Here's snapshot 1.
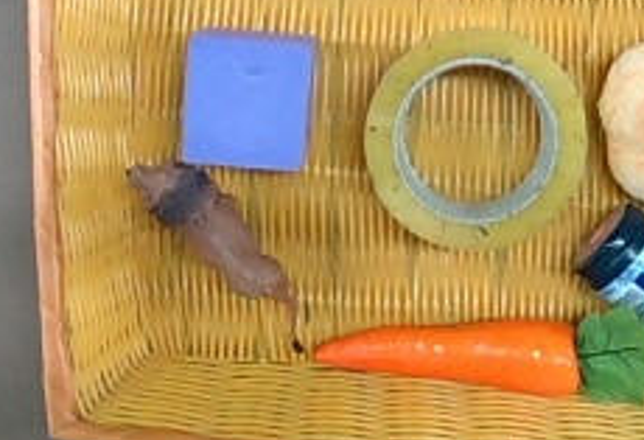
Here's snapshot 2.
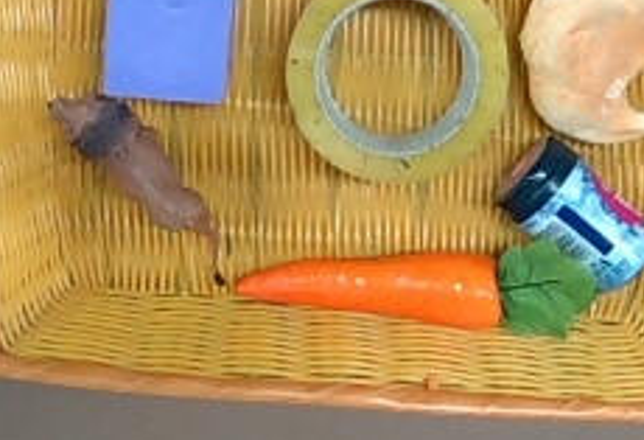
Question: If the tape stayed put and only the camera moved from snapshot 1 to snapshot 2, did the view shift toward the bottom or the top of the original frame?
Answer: The bottom.

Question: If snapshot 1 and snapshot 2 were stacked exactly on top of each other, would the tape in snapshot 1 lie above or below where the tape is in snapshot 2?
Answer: Below.

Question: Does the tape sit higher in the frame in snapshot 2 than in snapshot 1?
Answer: Yes.

